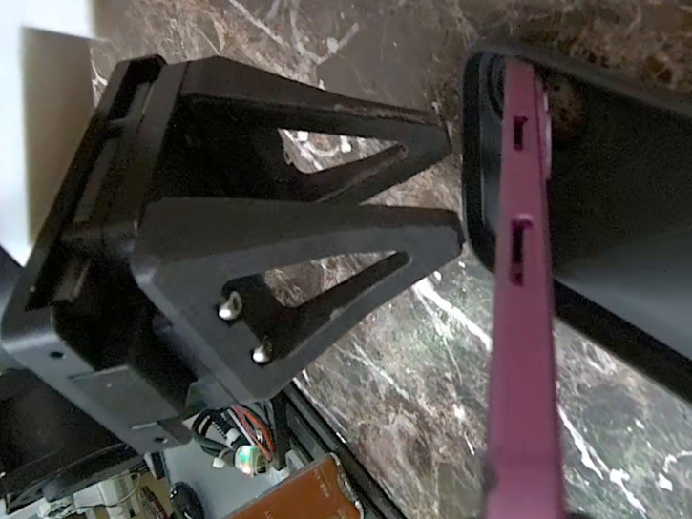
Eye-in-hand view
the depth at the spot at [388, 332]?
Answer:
12.1 in
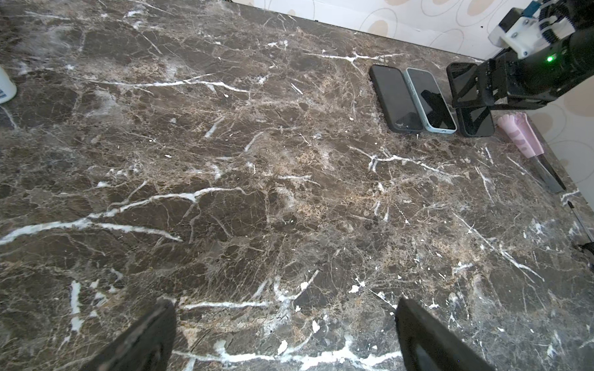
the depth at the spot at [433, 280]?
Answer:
12.0 in
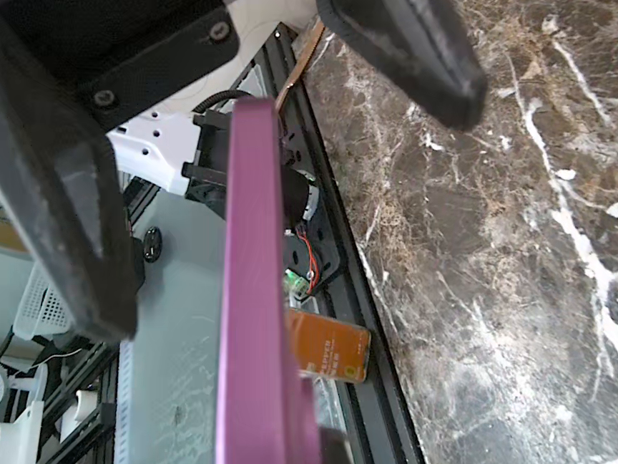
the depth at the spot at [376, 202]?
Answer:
18.1 in
